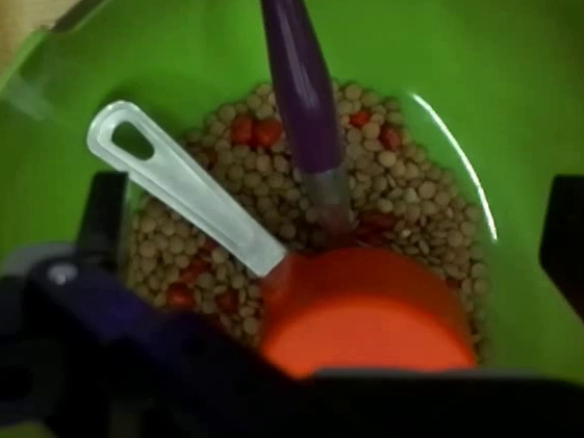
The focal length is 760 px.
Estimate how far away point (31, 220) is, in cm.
21.2
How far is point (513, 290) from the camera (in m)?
0.238
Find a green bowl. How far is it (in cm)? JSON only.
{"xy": [561, 69], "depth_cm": 20.6}
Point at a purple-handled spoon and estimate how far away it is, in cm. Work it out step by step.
Pixel: (303, 84)
Opposite edges: (267, 51), (317, 38)
Size in pixels = √((317 − 267)² + (51 − 38)²) = 52 px
True size ≈ 1.2 cm
Distance = focal length × true size ÷ size in pixels = 760 × 1.2 ÷ 52 = 17.5 cm
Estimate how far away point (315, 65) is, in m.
0.188
